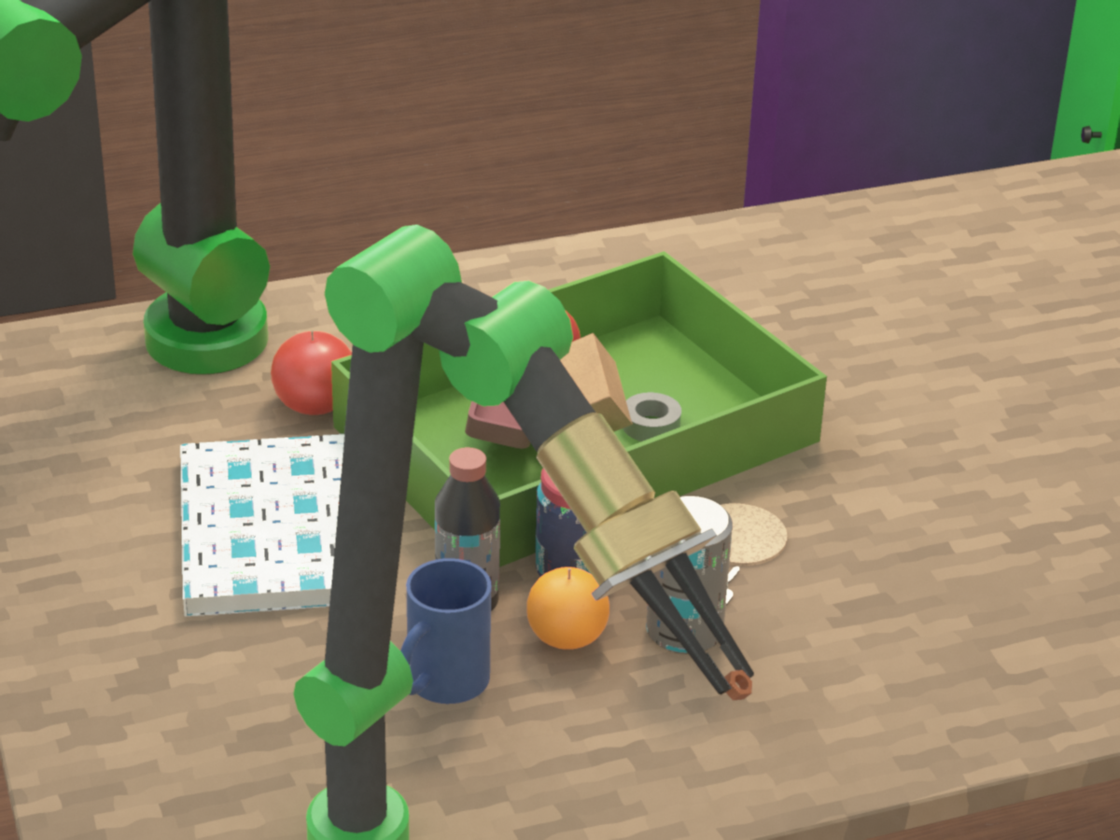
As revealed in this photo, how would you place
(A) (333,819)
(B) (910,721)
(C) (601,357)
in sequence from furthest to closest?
(C) (601,357), (B) (910,721), (A) (333,819)

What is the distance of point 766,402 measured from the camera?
2.167m

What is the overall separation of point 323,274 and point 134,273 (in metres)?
1.758

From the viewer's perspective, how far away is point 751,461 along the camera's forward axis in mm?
2198

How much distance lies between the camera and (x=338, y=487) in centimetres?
212.9

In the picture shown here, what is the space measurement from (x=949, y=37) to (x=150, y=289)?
4.680 feet

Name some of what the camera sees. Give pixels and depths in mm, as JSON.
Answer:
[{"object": "bottle", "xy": [469, 516], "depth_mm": 1956}]

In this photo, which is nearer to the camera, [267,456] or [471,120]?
[267,456]

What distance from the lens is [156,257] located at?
2270 mm

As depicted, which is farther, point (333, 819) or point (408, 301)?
point (333, 819)

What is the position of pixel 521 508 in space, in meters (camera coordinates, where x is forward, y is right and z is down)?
(2.052, -0.034, 0.076)

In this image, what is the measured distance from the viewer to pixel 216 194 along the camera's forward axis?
2.223 m

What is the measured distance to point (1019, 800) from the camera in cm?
189.2

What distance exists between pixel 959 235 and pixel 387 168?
81.64 inches

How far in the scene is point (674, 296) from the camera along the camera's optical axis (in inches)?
93.37

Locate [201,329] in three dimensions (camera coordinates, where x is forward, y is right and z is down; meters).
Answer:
(2.300, -0.349, -0.087)

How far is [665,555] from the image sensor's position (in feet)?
4.803

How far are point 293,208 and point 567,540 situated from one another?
243.0 cm
